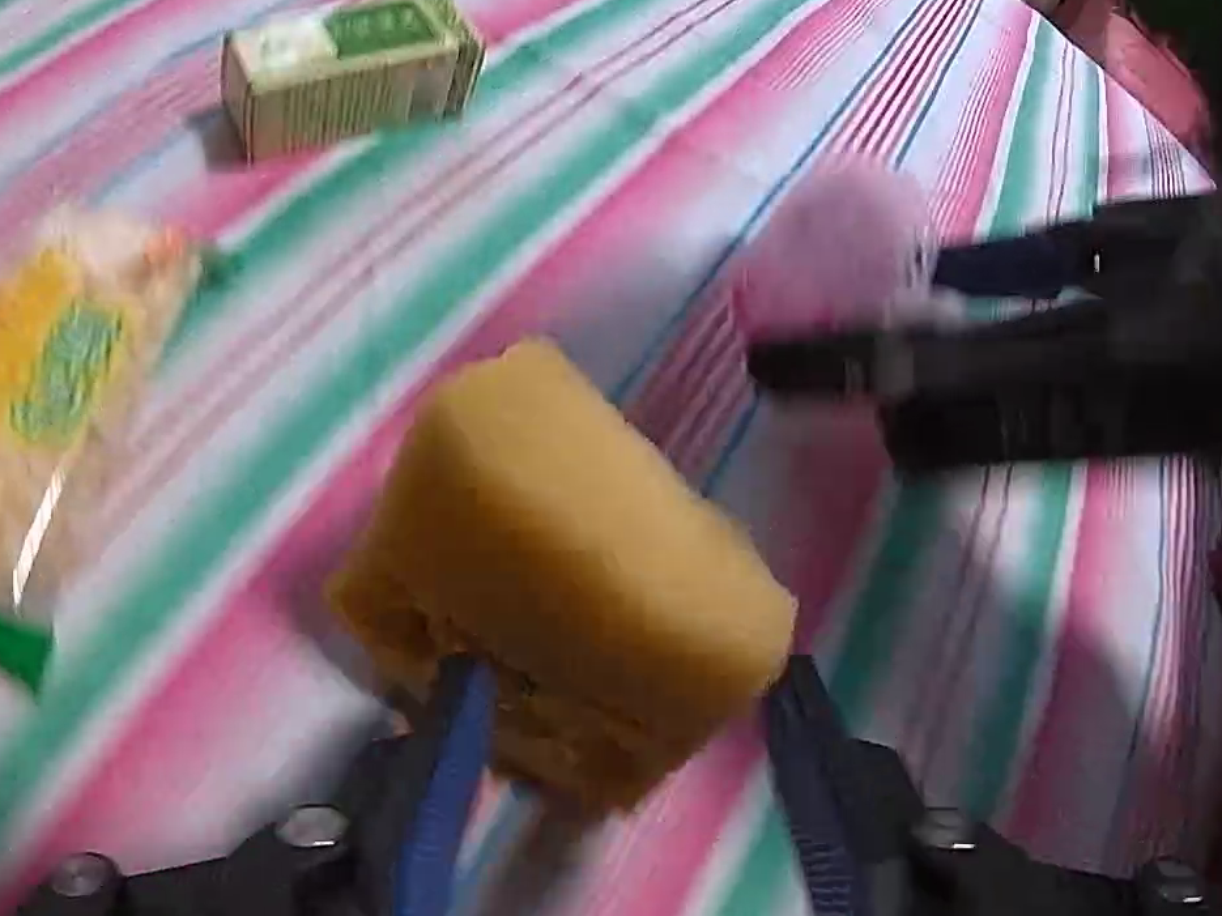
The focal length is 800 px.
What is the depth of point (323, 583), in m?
0.149
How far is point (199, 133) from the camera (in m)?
0.189
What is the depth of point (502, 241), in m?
0.205
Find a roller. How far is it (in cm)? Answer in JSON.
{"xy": [842, 260], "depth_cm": 17.5}
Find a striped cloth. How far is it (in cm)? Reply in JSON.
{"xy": [776, 5], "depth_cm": 32.2}
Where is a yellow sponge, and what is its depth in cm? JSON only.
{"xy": [567, 593], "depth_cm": 11.4}
